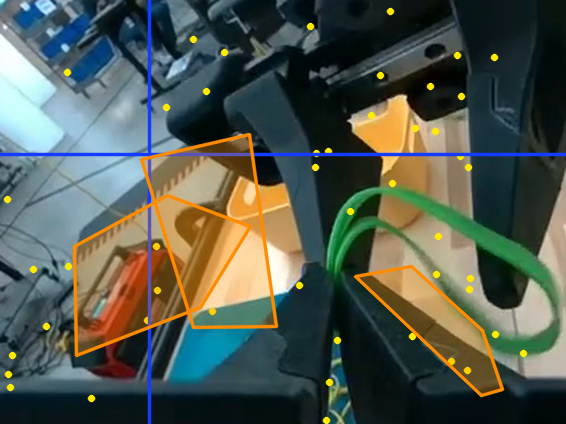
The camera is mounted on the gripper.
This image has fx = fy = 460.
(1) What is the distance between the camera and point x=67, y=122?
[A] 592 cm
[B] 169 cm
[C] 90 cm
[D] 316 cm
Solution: [A] 592 cm
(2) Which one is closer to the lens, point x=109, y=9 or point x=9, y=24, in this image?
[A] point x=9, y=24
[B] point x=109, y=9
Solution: [B] point x=109, y=9
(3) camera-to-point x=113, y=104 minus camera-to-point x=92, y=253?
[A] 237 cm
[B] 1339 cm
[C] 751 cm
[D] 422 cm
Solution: [A] 237 cm
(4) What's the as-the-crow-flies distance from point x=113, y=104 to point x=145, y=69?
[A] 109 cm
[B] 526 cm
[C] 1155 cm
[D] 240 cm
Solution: [A] 109 cm
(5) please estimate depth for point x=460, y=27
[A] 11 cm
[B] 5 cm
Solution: [A] 11 cm
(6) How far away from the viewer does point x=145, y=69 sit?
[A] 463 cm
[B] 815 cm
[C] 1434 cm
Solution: [A] 463 cm
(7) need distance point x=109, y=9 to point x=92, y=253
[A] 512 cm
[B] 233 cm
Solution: [B] 233 cm
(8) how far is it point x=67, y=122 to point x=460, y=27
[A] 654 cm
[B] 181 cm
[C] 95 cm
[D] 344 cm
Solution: [A] 654 cm
